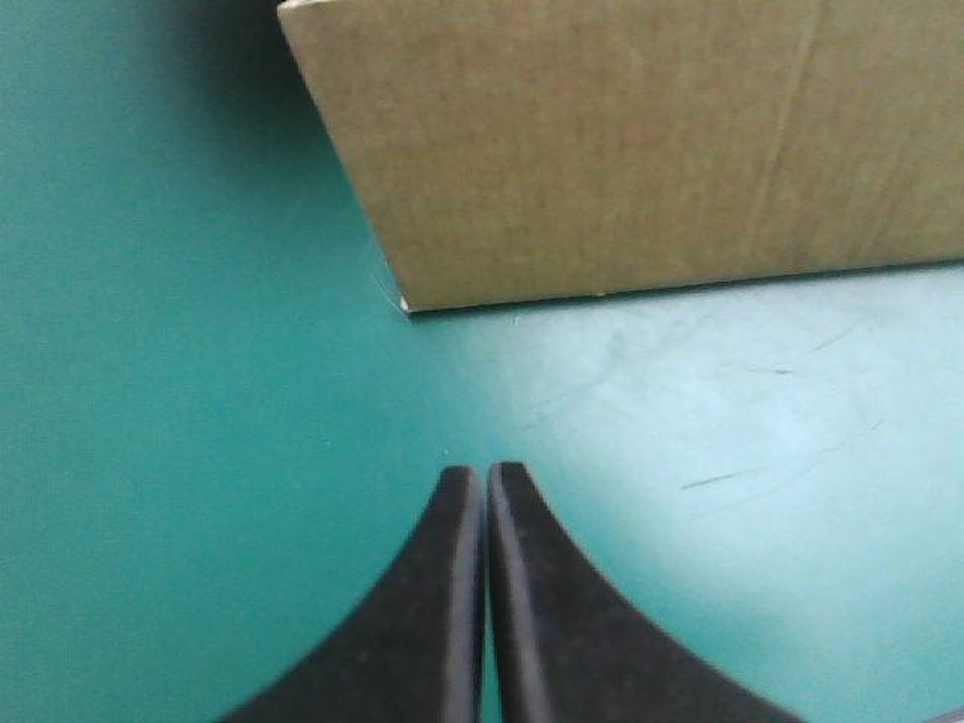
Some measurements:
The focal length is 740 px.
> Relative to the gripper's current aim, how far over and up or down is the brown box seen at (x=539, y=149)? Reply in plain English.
Go 1.2 cm right and 5.2 cm up.
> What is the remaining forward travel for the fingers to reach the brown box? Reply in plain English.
It's 5.1 cm.
